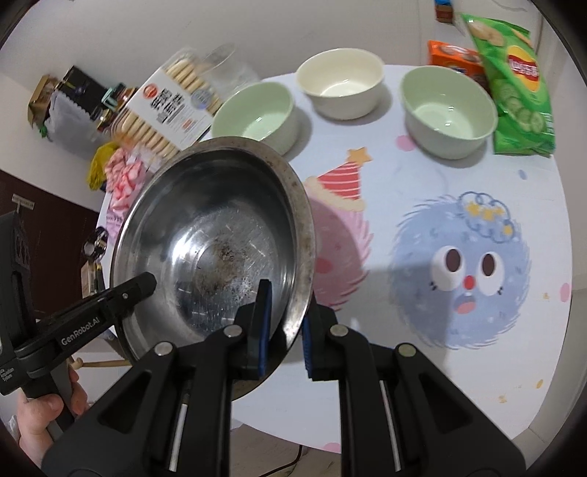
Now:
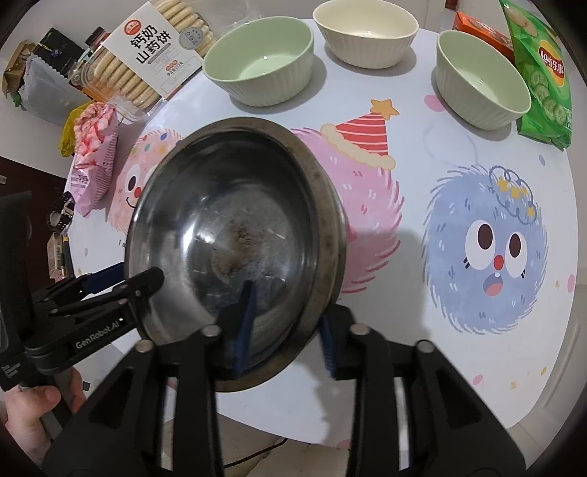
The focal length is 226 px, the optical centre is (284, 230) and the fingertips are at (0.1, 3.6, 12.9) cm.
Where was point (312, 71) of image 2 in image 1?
[298, 129]
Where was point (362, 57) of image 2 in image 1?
[341, 111]
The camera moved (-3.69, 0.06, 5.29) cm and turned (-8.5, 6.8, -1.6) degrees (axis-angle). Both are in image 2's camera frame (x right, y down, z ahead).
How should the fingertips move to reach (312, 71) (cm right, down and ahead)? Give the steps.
In image 1: (298, 129)
Lens distortion: too large to triangulate
Depth ≈ 20.8 cm
Right of the camera ≈ 3.1 cm
Down from the camera ≈ -17.9 cm
From the fingertips = (right, down, depth) − fingertips = (3.1, -17.9, 20.8) − (0.1, 3.6, 12.9) = (3.0, -21.5, 7.9) cm
Between the fingers? no
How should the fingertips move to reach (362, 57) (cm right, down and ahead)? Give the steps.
In image 1: (341, 111)
Lens distortion: too large to triangulate
Depth ≈ 16.9 cm
Right of the camera ≈ 8.0 cm
Down from the camera ≈ -17.6 cm
From the fingertips = (right, down, depth) − fingertips = (8.0, -17.6, 16.9) − (0.1, 3.6, 12.9) = (7.9, -21.2, 4.0) cm
Between the fingers? no
